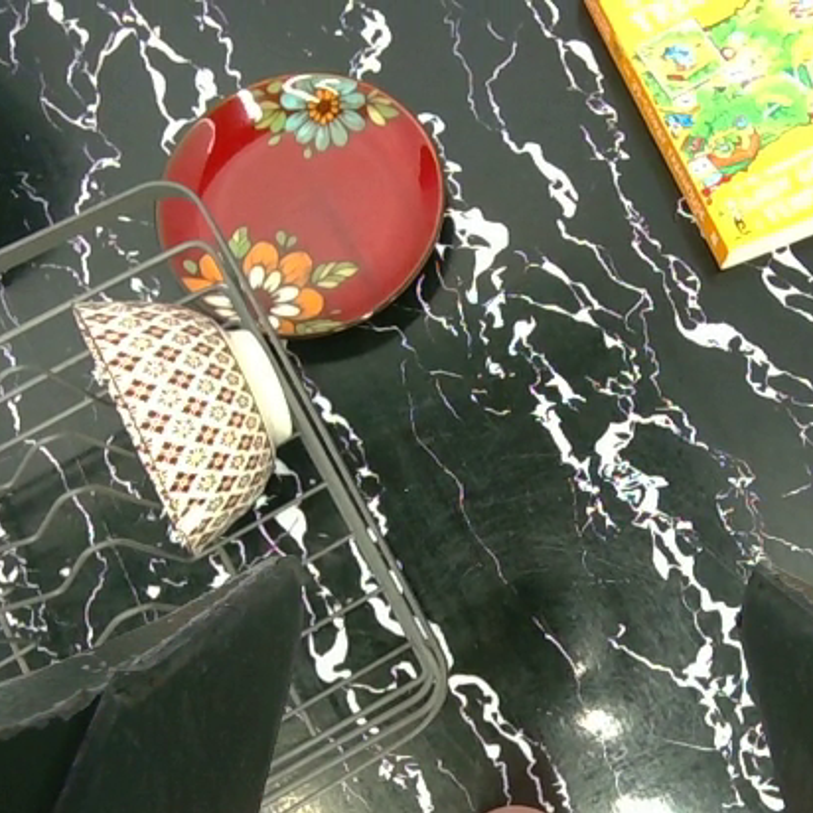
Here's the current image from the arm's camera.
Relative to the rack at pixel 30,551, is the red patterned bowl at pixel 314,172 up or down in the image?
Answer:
Up
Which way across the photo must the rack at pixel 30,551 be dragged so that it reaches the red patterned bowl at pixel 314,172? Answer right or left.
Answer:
Right
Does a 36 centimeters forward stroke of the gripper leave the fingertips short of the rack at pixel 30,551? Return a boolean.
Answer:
False
